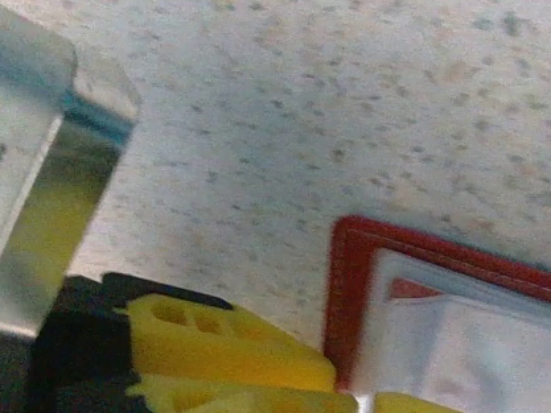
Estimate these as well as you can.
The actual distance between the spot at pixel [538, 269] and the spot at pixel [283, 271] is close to 74 millimetres.
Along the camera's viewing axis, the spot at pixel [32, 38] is 71 millimetres out.
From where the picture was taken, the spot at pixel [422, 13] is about 117 millimetres away.
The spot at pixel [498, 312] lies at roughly 112 millimetres from the camera.
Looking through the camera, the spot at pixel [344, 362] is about 147 millimetres away.
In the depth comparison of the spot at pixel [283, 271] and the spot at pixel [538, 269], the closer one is the spot at pixel [538, 269].
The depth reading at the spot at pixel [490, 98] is 113 millimetres.
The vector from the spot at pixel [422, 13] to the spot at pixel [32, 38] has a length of 83 millimetres.
